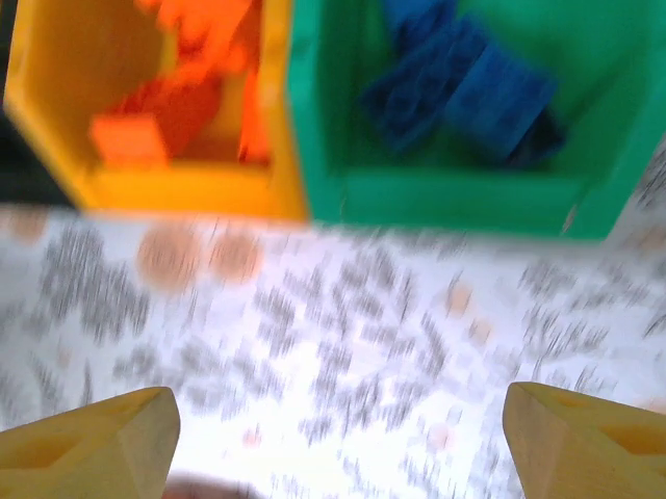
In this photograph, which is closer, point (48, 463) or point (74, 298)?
point (48, 463)

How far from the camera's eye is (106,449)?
6.6 cm

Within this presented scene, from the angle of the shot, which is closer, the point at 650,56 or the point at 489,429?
the point at 650,56

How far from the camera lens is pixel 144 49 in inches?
8.83

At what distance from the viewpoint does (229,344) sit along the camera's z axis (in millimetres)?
221

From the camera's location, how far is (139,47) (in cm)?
22.1

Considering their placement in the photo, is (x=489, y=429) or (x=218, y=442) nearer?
(x=489, y=429)

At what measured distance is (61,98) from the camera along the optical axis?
0.586 ft

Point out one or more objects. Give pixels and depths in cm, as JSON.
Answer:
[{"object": "green bin", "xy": [447, 192], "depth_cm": 15.8}]

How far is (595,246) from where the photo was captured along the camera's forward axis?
0.609ft

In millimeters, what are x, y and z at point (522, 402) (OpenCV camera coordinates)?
(40, 33, 85)

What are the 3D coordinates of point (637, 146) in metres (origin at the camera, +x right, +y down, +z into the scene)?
(0.096, -0.033, 0.128)

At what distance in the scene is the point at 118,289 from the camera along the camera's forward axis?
0.24 metres

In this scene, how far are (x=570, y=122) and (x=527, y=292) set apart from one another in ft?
0.26

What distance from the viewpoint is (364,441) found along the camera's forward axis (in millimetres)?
202

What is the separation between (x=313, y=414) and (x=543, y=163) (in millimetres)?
167

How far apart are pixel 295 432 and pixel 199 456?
2.27 inches
